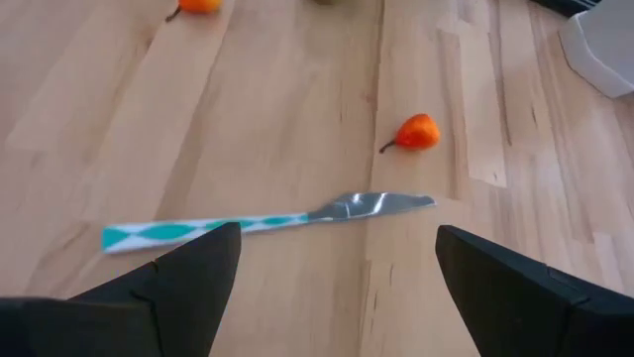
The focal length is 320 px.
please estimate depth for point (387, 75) About 300 millimeters from the camera.
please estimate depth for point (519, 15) About 416 millimeters from the camera.
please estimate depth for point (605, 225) About 313 millimeters from the camera.
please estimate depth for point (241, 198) About 214 millimeters from the camera.
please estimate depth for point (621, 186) About 343 millimeters from the camera.
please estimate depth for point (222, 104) About 236 millimeters from the camera.
